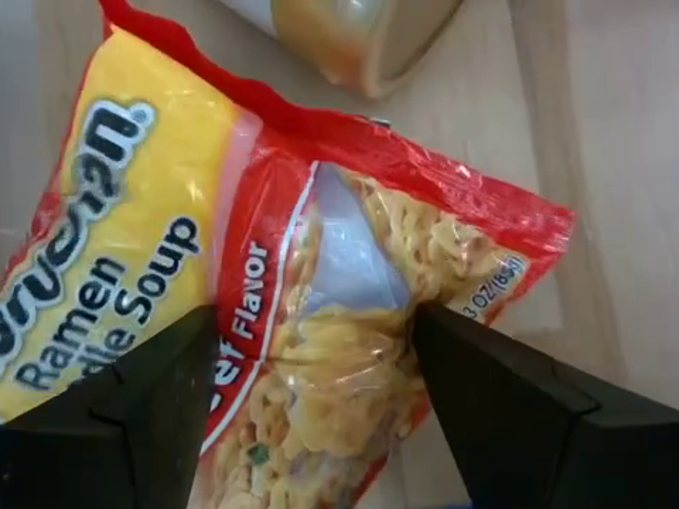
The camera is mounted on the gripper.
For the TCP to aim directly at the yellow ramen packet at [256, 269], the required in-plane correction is 0.016 metres to the left and 0.018 metres up.
